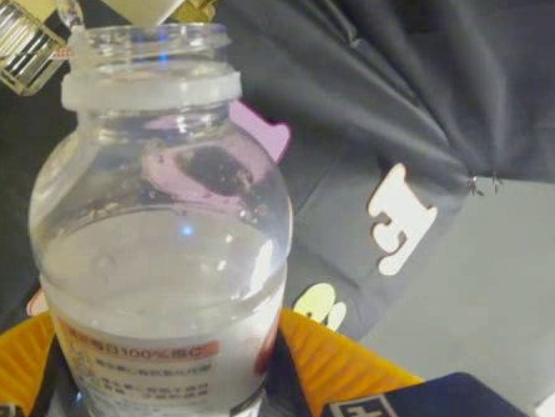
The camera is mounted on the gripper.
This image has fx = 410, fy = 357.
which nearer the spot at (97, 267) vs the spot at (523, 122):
the spot at (97, 267)
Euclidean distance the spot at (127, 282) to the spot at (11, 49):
0.342 m
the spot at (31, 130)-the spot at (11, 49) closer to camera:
the spot at (11, 49)
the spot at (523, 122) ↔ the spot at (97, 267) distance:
1.234 m
